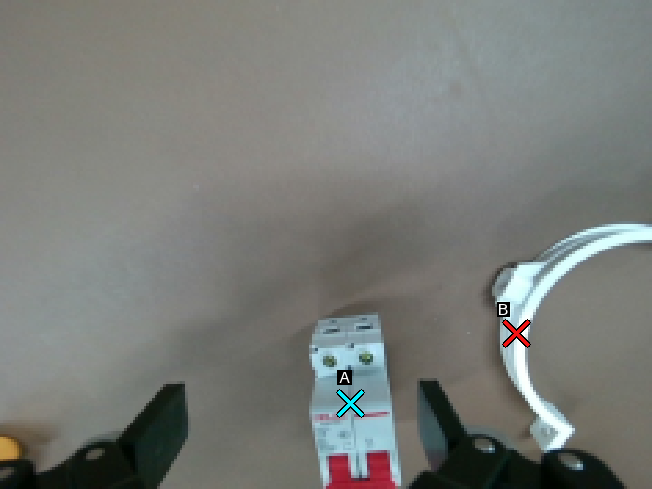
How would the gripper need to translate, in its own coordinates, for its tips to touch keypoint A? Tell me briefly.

To get to keypoint A: 21 mm to the right, 11 mm down and 9 mm forward.

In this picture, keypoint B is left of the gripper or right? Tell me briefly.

The answer is right.

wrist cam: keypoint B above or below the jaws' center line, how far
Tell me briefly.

Roughly 9 mm up.

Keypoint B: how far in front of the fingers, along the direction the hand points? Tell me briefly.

Approximately 41 mm.

